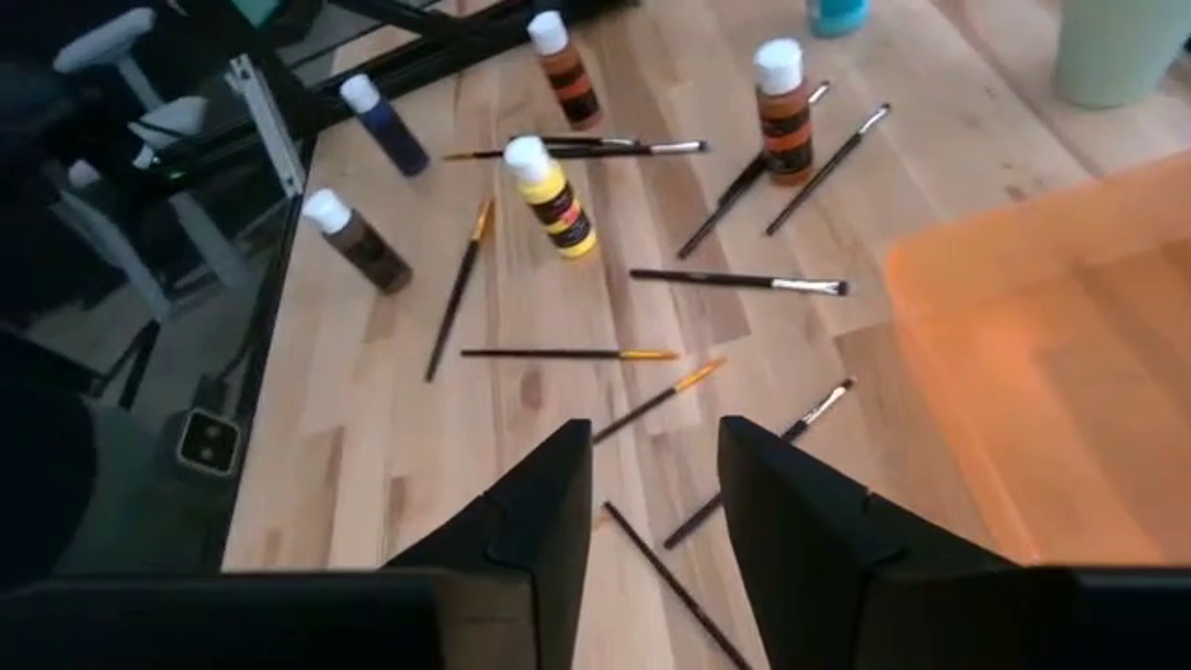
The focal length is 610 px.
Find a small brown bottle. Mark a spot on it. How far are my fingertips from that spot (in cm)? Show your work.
Where the fingertips would meet: pixel (667, 438), depth ≈ 10.9 cm
Small brown bottle: pixel (345, 226), depth ≈ 45.5 cm
Ahead = object depth − fingertip depth = 45.5 − 10.9 = 34.6 cm
Right of the fingertips ≈ -20.8 cm
Down from the fingertips ≈ -10.1 cm
Distance = √(ahead² + right² + down²) = √(34.6² + (-20.8)² + (-10.1)²) = 41.6 cm
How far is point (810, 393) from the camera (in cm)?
35.2
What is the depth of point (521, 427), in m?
0.405
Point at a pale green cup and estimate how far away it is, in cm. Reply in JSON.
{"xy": [1123, 36], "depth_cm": 34.5}
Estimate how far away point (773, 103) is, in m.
0.385
